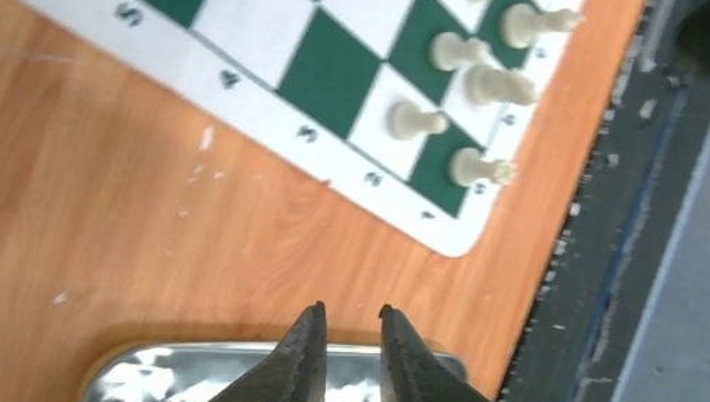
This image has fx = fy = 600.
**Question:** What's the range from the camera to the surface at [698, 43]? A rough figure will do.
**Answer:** 11 centimeters

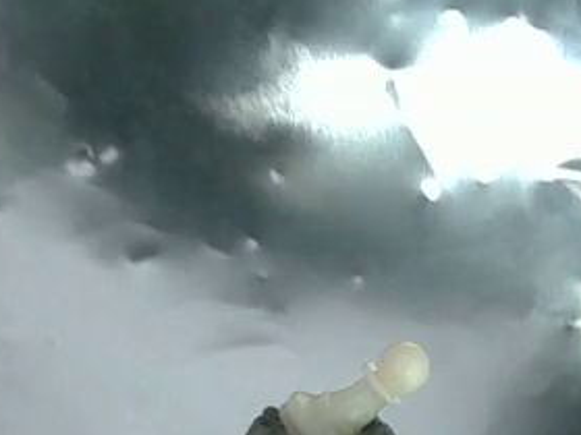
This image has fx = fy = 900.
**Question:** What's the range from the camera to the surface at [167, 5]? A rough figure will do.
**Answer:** 17 centimeters

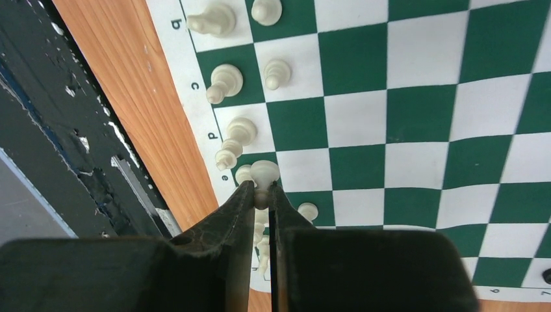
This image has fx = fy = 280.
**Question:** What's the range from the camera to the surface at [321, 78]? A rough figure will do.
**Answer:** 17 centimeters

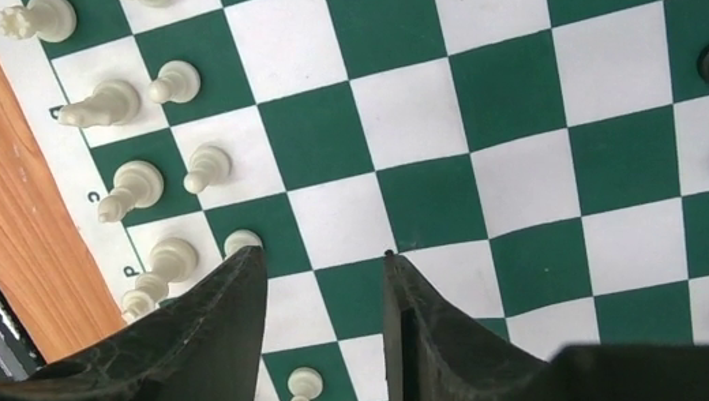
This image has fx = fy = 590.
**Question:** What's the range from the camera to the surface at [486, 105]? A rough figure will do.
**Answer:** 22 centimeters

